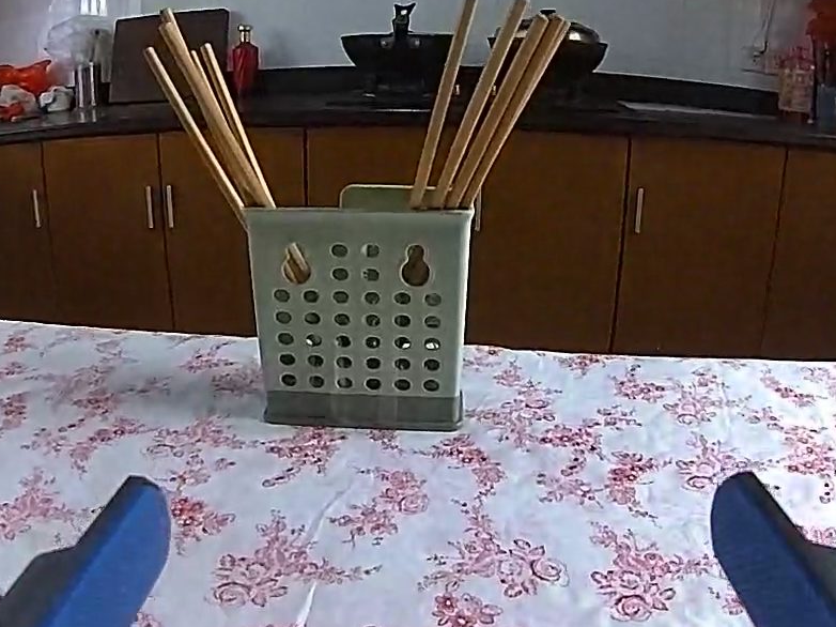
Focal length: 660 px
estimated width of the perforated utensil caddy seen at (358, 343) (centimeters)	12.5
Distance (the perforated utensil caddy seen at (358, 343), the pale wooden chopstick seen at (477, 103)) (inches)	6.2
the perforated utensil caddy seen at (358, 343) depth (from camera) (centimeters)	39.2
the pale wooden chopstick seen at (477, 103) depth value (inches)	12.8
